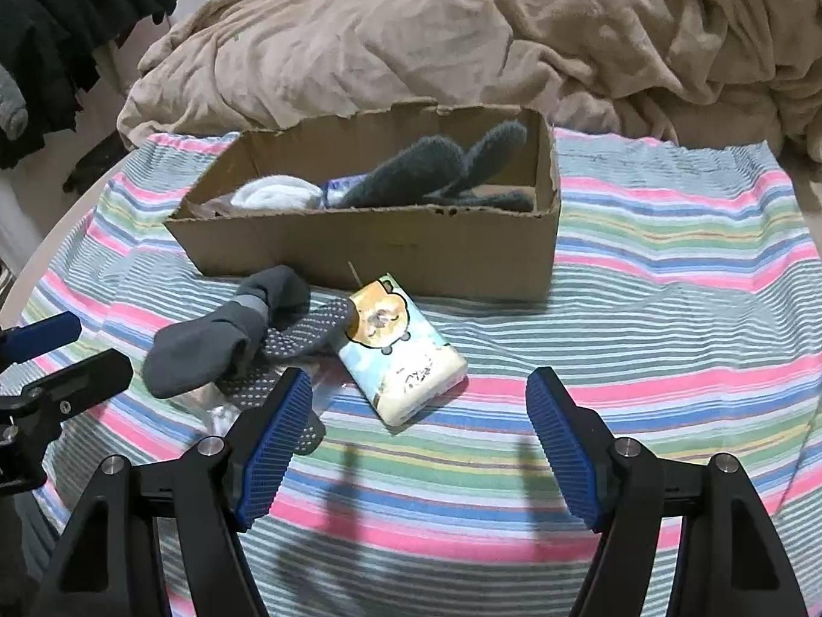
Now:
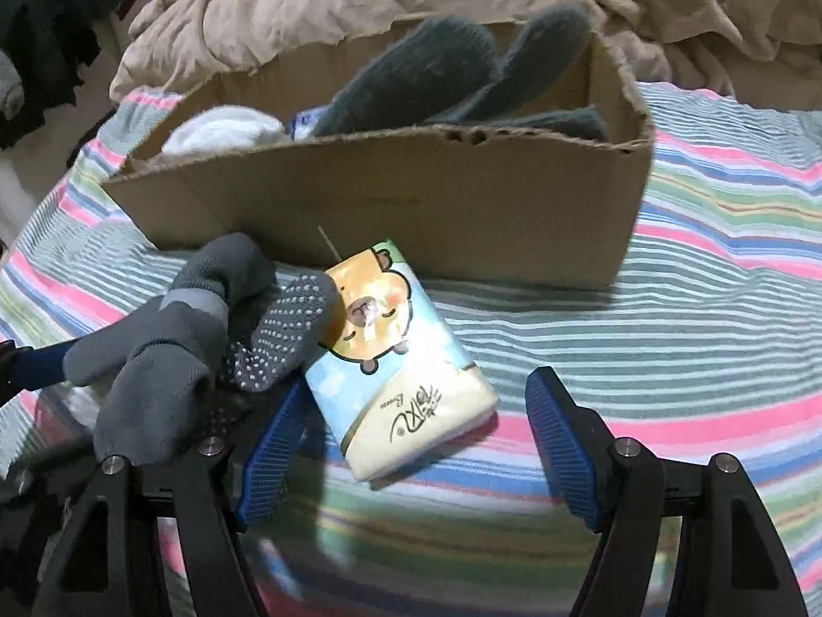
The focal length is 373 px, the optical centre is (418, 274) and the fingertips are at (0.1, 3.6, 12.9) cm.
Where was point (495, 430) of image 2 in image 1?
[467, 387]
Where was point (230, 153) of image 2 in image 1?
[293, 212]
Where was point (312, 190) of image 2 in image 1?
[348, 238]
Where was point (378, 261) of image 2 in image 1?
[383, 287]
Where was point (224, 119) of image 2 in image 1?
[279, 184]
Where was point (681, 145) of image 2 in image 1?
[616, 190]
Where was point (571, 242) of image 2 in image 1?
[512, 271]
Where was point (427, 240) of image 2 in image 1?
[422, 270]
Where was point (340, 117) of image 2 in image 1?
[367, 192]
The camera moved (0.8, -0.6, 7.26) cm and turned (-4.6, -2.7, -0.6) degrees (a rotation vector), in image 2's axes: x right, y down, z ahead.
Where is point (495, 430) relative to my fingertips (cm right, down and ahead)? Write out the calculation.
Match in image 1: (467, 387)
Lens distortion: small
Without the rotation = (467, 387) rotated by (4.6, 2.7, 0.6) degrees = (483, 356)
Shift in y = 356 - 430 = -74 px
Pixels from centre = 356 - 274 = 82 px
Depth = (focal length * move down - pixels from centre * move ahead) / shift = (373 * (-0.6) - 82 * 7.26) / (-74) = (-223.8 - 595.32) / (-74) = -819.12 / (-74) = 11.1 cm
Right of the camera ~ 2.5 cm
Down from the camera ~ 5.0 cm
Offset = (right, down, depth) - fingertips = (2.5, 5.0, 11.1) - (0.1, 3.6, 12.9) = (2.4, 1.4, -1.8) cm
If I closed now, would that point be between the fingertips? maybe
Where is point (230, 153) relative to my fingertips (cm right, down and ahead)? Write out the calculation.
Match in image 1: (293, 212)
Lens distortion: too large to triangulate
Estimated depth ~ 11.0 cm
Right of the camera ~ -6.4 cm
Down from the camera ~ -4.1 cm
Offset = (right, down, depth) - fingertips = (-6.4, -4.1, 11.0) - (0.1, 3.6, 12.9) = (-6.5, -7.7, -1.9) cm
If I closed now, would that point be between the fingertips? no
